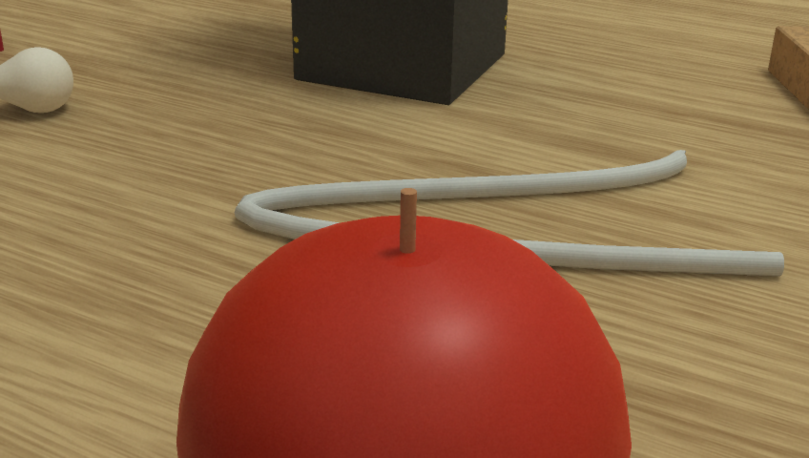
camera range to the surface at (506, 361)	149 mm
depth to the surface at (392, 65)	416 mm
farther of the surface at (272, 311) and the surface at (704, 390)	the surface at (704, 390)
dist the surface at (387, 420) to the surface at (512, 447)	18 mm
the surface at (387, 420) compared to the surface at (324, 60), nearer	the surface at (387, 420)
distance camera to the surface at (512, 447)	145 mm
